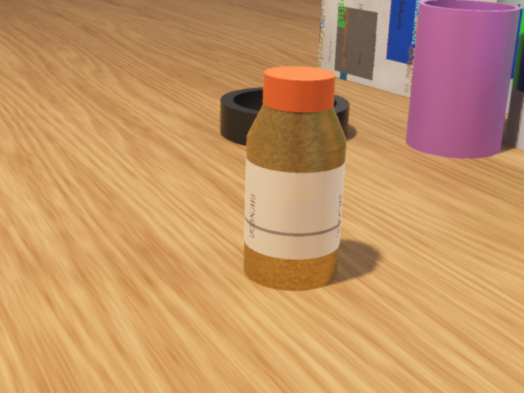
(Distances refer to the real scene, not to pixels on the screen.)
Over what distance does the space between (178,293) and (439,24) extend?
0.280 meters

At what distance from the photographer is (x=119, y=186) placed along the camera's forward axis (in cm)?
45.7

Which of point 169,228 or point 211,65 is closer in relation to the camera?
point 169,228

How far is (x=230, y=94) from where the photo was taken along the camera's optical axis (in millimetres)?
584

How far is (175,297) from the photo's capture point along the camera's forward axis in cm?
32.9

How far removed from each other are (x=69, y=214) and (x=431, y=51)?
26.2 cm

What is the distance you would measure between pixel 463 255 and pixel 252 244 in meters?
0.109

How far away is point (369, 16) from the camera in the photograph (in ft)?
2.369

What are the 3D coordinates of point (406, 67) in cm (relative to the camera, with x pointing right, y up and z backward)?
(12.9, 11.5, -69.5)

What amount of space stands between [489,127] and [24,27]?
2.302 feet

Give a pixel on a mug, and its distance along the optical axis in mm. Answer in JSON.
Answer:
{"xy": [461, 77], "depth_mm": 513}

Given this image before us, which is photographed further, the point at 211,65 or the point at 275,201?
the point at 211,65

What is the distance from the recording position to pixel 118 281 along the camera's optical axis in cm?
34.1

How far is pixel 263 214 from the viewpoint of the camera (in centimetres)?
33.0

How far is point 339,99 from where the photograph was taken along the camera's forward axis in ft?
1.902

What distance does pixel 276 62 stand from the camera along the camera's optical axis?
0.844 m

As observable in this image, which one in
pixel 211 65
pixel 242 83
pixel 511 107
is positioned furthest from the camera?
pixel 211 65

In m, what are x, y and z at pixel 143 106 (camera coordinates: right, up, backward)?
(-0.097, 0.073, -0.639)
